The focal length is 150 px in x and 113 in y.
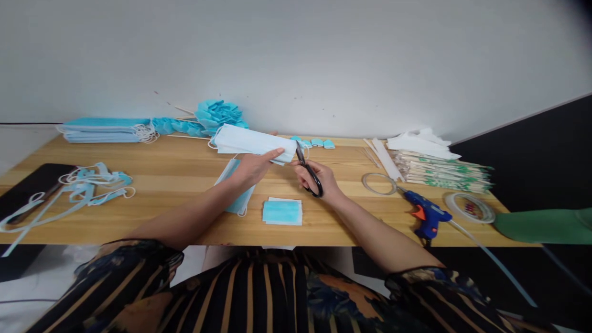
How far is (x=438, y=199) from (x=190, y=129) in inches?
27.64

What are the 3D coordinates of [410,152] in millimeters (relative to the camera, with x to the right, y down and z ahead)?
(335, -54, 493)

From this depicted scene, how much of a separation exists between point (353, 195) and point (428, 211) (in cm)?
16.3

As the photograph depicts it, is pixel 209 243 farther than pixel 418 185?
No

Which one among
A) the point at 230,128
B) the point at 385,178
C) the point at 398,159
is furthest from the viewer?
the point at 398,159

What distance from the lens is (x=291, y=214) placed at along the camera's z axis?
313 millimetres

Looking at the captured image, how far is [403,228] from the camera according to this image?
352 mm

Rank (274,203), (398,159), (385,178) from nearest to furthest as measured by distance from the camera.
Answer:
(274,203) < (385,178) < (398,159)

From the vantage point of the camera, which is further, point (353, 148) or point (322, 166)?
point (353, 148)

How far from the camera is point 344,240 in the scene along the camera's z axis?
0.314 m

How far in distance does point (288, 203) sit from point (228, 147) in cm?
20.5

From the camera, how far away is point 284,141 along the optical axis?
298 mm

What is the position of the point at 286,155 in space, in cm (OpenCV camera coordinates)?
(-2.0, -2.8, 30.3)

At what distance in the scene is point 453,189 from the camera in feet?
1.477

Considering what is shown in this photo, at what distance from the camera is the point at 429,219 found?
364 millimetres

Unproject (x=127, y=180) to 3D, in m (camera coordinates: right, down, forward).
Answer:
(-0.382, 0.041, 0.294)

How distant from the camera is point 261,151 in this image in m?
0.297

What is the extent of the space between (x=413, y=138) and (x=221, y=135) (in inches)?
22.51

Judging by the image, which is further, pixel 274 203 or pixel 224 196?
pixel 274 203

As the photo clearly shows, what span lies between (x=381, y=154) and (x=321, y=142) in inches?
7.39

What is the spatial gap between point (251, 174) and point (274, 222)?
14.0cm

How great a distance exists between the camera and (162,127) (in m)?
0.378

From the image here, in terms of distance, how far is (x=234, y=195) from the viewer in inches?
10.69
